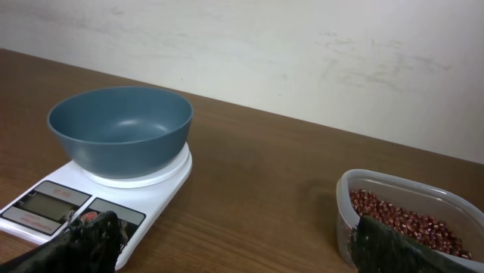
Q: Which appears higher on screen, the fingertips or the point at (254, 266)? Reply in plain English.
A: In the picture, the fingertips appear higher than the point at (254, 266).
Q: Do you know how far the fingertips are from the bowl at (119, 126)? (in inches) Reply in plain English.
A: The distance separating the bowl at (119, 126) from the fingertips is 13.6 inches.
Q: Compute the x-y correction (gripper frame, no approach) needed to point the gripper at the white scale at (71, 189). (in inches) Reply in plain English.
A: The alignment correction needed for the white scale at (71, 189) in gripper coordinates is 8.0 inches to the left and 4.3 inches down.
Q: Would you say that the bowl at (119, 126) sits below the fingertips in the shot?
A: No.
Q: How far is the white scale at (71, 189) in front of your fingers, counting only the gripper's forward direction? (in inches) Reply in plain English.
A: Along the gripper's pointing direction, the white scale at (71, 189) lies ahead of the fingertips by 6.6 inches.
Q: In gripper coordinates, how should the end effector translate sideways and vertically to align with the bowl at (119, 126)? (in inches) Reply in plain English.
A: The in-plane displacement from the gripper axis to the bowl at (119, 126) amounts to 7.4 inches to the left and 2.9 inches down.
